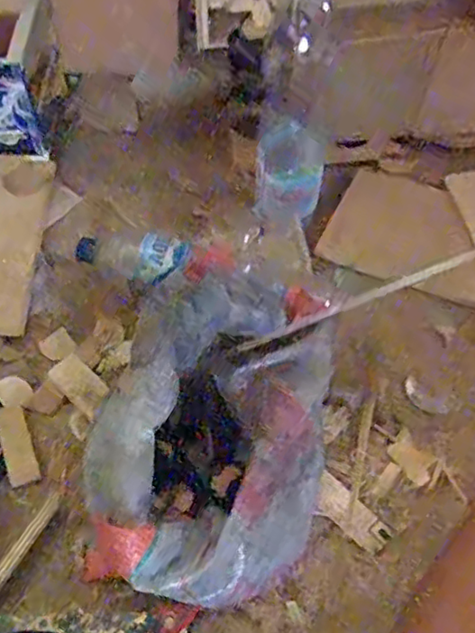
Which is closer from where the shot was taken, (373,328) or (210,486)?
(210,486)

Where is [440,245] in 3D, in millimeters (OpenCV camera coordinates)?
(261, -86, 881)

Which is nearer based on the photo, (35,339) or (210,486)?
(210,486)

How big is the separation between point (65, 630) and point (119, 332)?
361 millimetres

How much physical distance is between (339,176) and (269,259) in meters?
0.153

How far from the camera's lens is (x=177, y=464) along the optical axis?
0.640 metres

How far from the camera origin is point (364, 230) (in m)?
0.885

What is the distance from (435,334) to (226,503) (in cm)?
35.4

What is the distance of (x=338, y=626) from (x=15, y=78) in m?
0.720

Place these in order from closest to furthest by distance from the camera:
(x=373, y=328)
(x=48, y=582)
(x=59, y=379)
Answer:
(x=48, y=582), (x=59, y=379), (x=373, y=328)

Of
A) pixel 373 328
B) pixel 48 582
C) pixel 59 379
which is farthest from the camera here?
pixel 373 328

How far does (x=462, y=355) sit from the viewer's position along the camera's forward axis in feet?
2.623

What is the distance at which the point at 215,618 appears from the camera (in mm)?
590

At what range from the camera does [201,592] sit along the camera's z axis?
54.0cm

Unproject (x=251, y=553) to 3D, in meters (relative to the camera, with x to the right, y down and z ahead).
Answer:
(0.016, 0.248, 0.624)

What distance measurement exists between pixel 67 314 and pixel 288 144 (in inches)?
14.23

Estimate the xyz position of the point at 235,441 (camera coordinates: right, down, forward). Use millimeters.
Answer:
(-2, 138, 671)

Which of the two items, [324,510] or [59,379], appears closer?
[324,510]

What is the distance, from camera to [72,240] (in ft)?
2.701

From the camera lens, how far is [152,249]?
2.449 feet

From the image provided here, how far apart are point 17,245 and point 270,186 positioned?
1.132 feet

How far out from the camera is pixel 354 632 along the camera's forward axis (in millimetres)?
598

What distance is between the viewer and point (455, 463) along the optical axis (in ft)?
2.266
